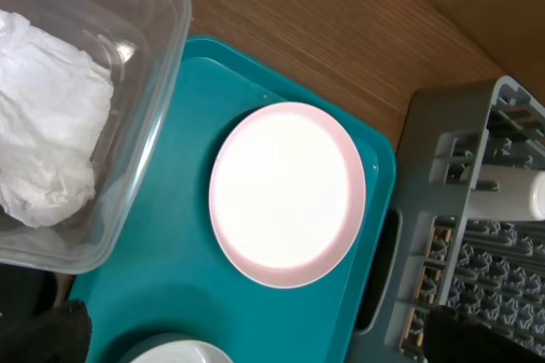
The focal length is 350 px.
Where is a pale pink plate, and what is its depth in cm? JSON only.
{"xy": [287, 183], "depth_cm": 37.0}
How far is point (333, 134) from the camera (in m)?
0.378
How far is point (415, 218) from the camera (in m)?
0.401
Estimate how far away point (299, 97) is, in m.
0.363
